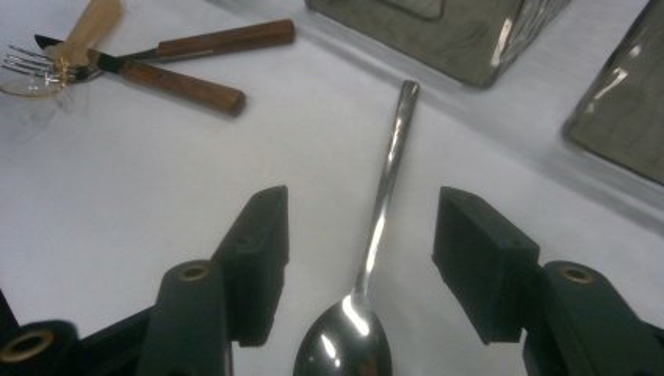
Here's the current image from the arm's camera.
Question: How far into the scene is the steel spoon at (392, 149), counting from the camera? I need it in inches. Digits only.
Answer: 7.1

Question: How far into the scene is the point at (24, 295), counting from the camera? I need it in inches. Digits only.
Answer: 6.6

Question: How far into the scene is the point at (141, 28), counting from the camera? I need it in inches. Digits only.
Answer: 10.4

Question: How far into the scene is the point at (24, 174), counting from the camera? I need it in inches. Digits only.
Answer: 8.1

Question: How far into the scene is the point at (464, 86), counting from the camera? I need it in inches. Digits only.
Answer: 7.7

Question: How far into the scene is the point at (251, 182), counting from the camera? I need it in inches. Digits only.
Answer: 7.2

